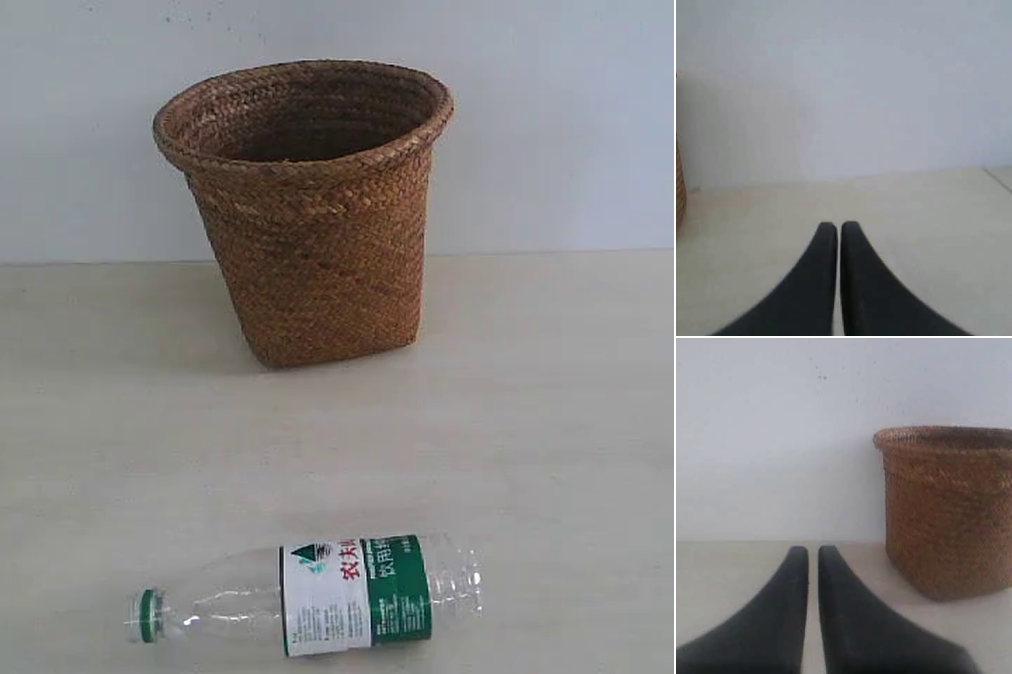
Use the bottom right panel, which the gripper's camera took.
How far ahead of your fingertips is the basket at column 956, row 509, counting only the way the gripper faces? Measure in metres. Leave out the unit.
0.328
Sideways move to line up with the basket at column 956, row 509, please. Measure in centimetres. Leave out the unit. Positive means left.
-18.9
